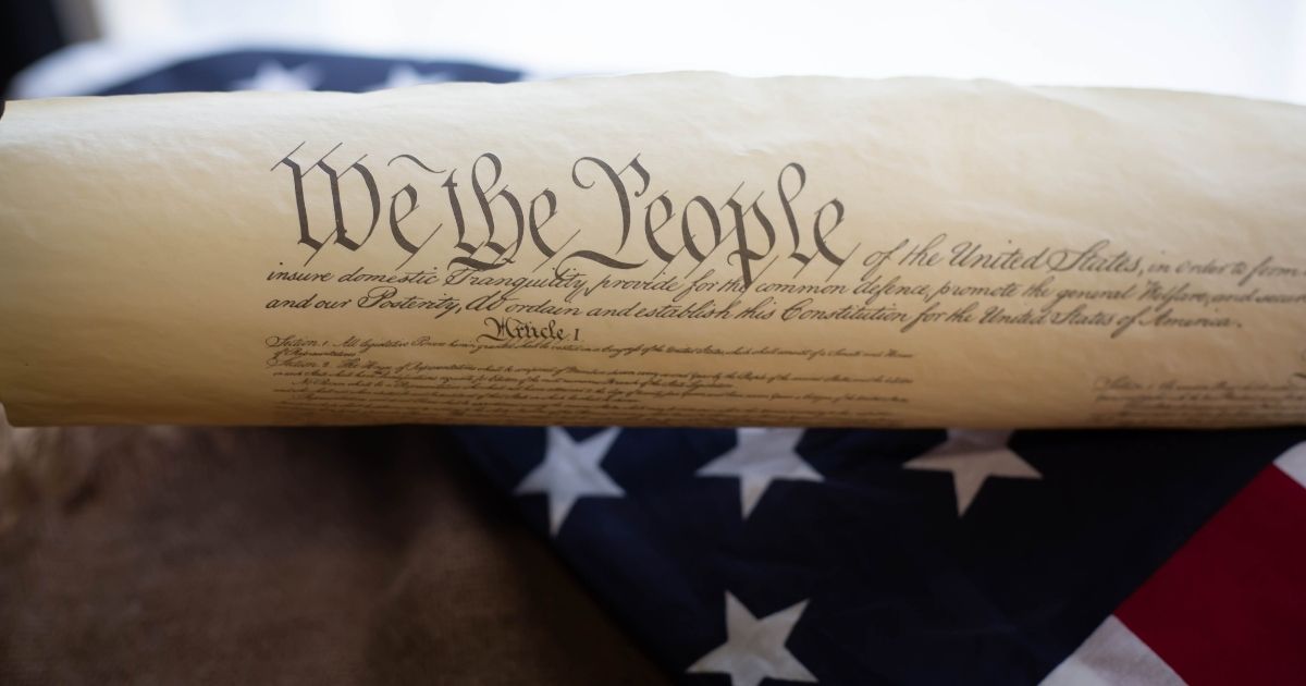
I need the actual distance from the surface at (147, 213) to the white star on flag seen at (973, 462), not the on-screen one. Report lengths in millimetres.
205
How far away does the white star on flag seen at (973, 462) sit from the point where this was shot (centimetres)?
28.6
